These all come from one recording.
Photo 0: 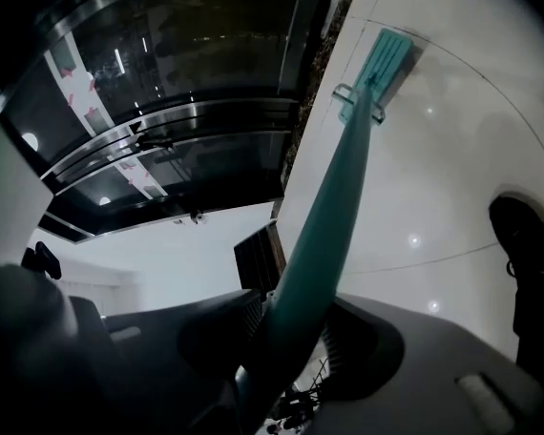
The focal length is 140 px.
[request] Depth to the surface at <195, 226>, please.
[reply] Approx. 5.7 feet
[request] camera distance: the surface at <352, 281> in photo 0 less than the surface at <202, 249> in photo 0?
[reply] Yes
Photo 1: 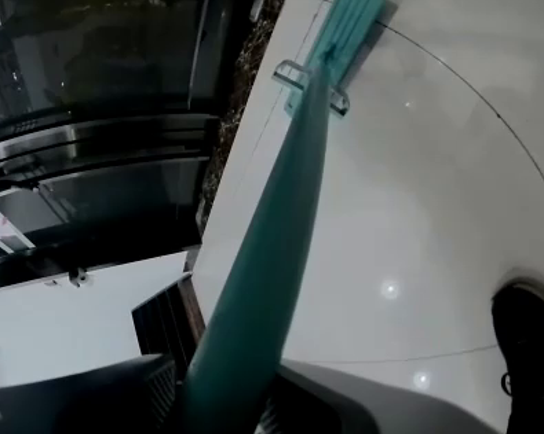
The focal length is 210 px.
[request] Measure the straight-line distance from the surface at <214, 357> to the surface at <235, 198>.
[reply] Approx. 2.9 feet
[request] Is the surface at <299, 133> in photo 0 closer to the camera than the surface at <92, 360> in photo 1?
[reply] Yes
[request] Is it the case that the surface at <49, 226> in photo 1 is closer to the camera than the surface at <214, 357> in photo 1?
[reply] No
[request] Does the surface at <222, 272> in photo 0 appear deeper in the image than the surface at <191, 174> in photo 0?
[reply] Yes
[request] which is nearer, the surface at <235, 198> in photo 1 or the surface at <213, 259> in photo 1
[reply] The surface at <235, 198> in photo 1
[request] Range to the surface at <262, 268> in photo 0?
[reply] Approx. 7.7 feet
